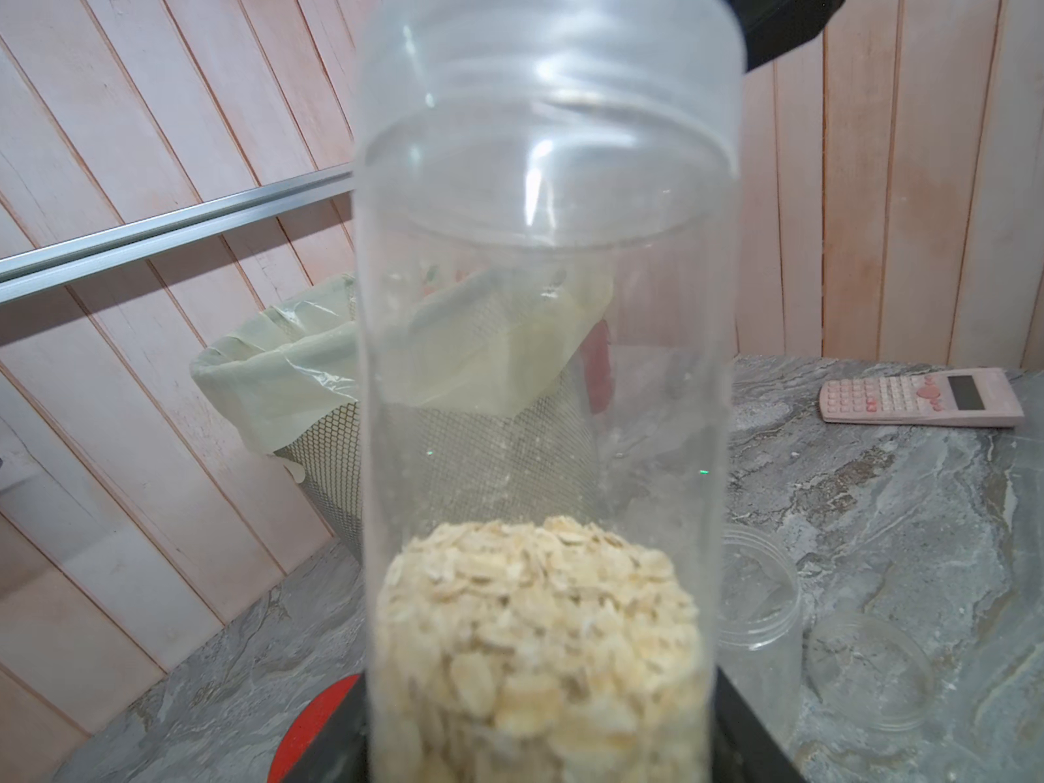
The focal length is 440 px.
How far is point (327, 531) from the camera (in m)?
0.614
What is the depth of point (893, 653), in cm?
28.8
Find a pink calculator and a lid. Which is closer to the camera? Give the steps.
Pink calculator: pixel (952, 398), depth: about 43.8 cm
Lid: pixel (869, 670), depth: about 28.4 cm
Depths: 28.4 < 43.8
Answer: lid
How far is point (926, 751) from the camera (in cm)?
24.4
